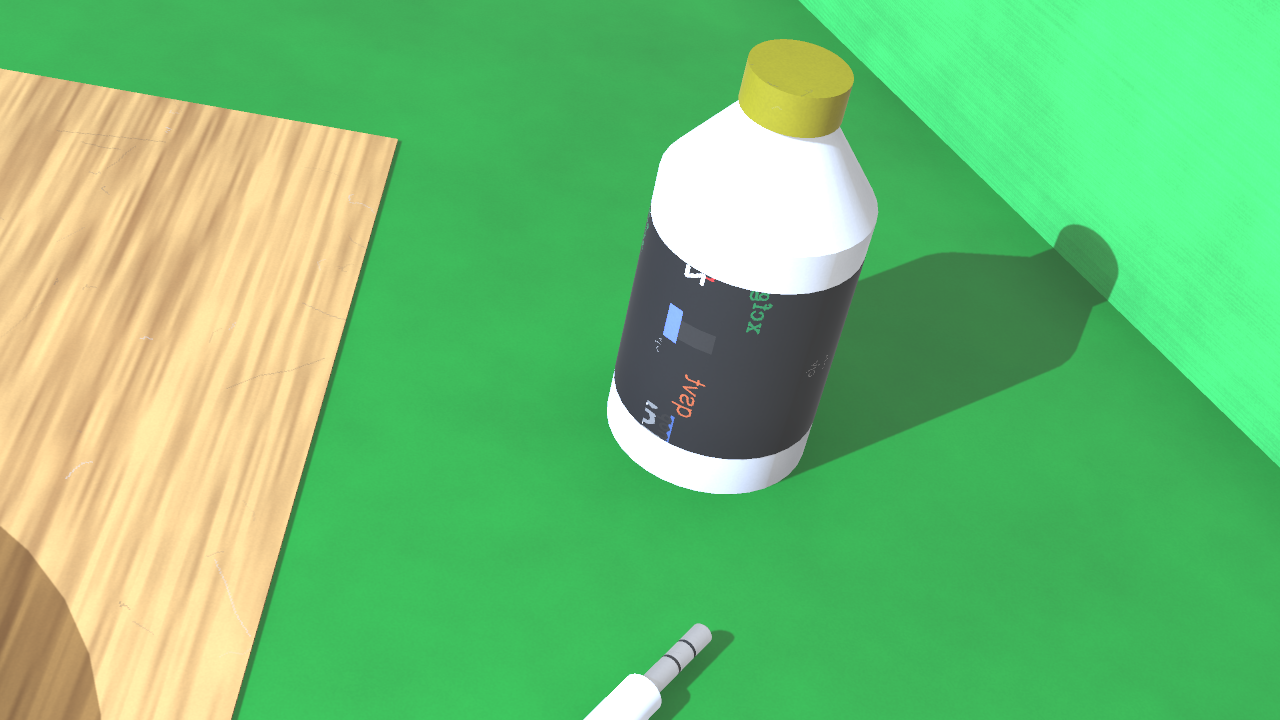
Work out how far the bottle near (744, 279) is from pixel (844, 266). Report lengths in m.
0.030 m

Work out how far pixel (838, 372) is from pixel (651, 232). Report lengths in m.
0.118 m

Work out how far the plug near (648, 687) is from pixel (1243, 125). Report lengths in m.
0.285 m

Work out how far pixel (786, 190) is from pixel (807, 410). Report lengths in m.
0.083 m

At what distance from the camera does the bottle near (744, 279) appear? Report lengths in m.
0.514 m

